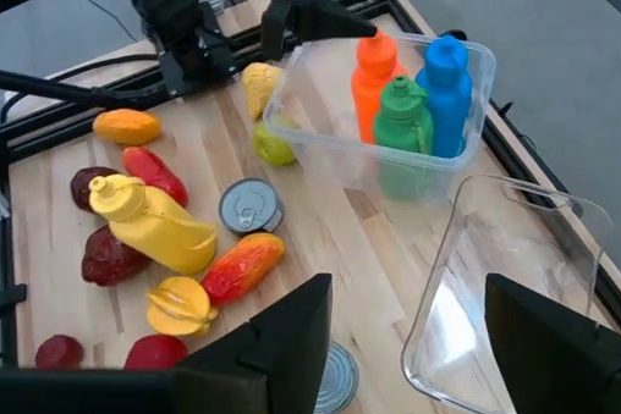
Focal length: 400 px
If the image's left-right axis were reversed, which side of the orange bottle at [377, 69] would the cap at [116, 199] be on: right or left?
Answer:
right
Imagine showing someone this image flipped left-to-right; which object would they see farther left, the cap at [116, 199] or the orange bottle at [377, 69]?
Answer:
the orange bottle
